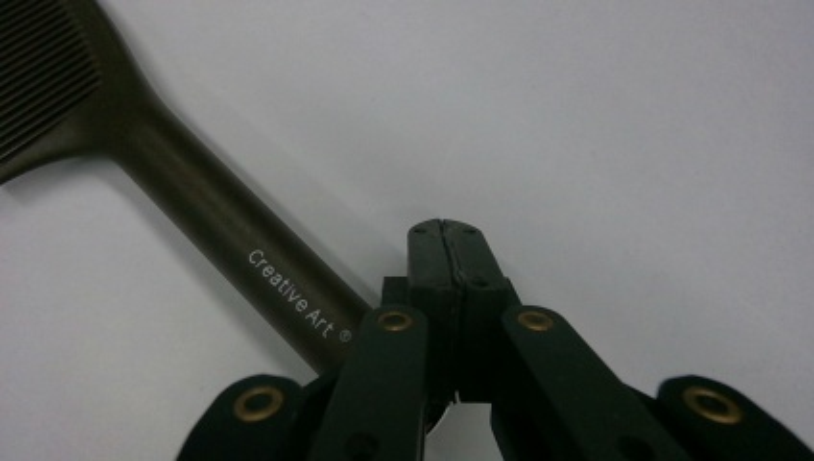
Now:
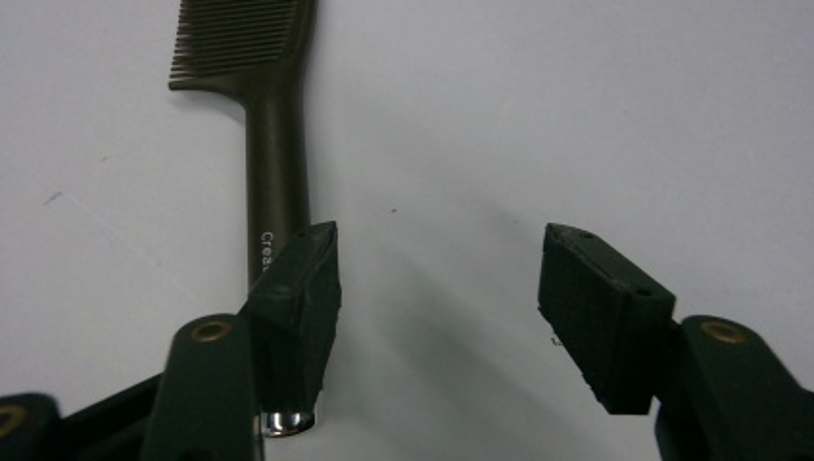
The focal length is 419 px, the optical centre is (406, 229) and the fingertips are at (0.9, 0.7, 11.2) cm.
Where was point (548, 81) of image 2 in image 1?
[503, 113]
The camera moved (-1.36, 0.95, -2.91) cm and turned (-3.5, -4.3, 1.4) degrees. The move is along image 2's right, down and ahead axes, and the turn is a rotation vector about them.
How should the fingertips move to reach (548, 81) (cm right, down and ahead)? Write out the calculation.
Match in image 1: (503, 113)
Lens distortion: small
Without the rotation = (503, 113) rotated by (3.5, 4.3, -1.4) degrees = (536, 79)
Parallax in x = 536 - 548 = -12 px
Pixels from centre = 536 - 406 = 130 px
Depth = (focal length · move right - pixels from centre · move ahead) / parallax = (419 · (-1.36) - 130 · (-2.91)) / (-12) = (-569.84 - (-378.3)) / (-12) = -191.54 / (-12) = 16.0 cm
Right of the camera = (x - centre x) · depth / focal length = (548 - 406) · 16.0 / 419 = 5.4 cm
Down from the camera = (y - centre y) · depth / focal length = (81 - 229) · 16.0 / 419 = -5.7 cm
From the fingertips = (right, down, depth) - fingertips = (5.4, -5.7, 16.0) - (0.9, 0.7, 11.2) = (4.5, -6.4, 4.8) cm
Would closing now pinch that exact spot? no
